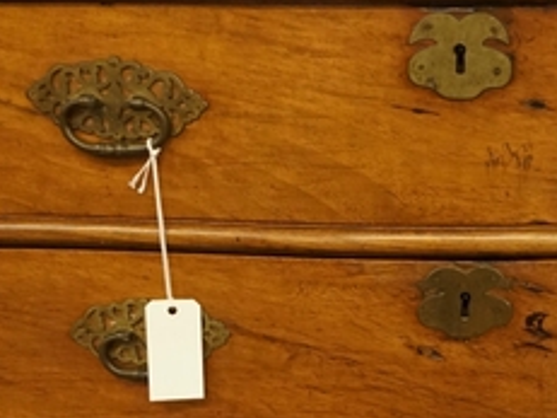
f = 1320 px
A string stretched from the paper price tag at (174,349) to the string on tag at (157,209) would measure 121 millimeters.
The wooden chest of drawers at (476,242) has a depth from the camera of 1046 millimeters.
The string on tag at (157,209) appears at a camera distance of 1039 millimeters.
